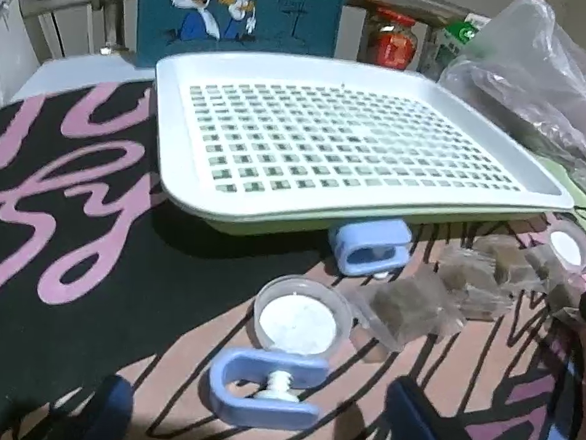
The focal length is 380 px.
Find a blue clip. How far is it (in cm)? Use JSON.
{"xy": [364, 248], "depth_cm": 17.2}
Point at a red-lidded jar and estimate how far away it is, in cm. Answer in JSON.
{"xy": [392, 45], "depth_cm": 47.7}
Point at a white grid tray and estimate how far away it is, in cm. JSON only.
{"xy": [262, 137], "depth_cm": 25.5}
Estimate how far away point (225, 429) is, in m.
0.129
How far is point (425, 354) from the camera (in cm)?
16.0
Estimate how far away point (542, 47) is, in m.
0.301
